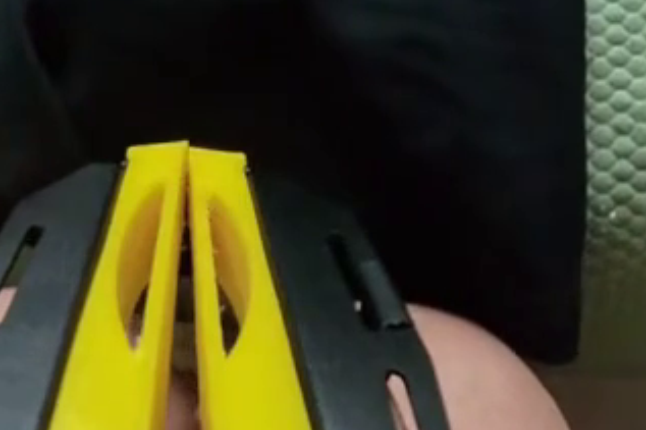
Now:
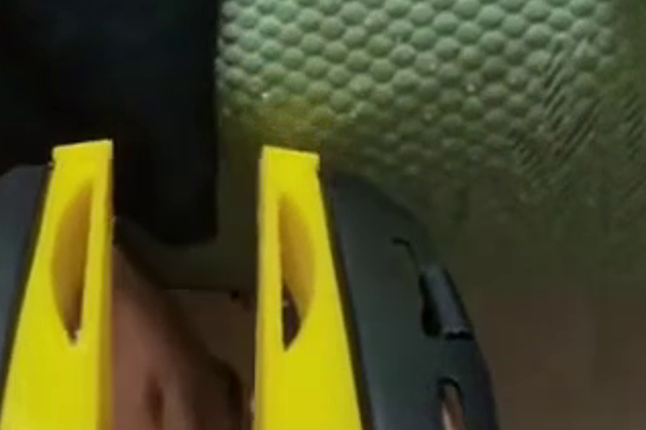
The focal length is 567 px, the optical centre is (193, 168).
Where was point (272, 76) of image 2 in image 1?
[620, 196]
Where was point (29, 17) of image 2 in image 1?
[387, 111]
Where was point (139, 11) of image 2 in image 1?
[516, 122]
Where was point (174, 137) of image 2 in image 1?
[542, 256]
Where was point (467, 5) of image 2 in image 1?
out of view
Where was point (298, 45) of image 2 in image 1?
out of view
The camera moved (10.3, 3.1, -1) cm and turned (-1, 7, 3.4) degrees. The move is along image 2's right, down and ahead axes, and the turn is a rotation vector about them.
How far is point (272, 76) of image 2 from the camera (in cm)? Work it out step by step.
In image 1: (620, 196)
Lens distortion: too large to triangulate
Estimated depth ~ 19.6 cm
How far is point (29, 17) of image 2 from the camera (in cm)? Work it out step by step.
In image 1: (387, 111)
Lens distortion: too large to triangulate
Estimated depth ~ 20.3 cm
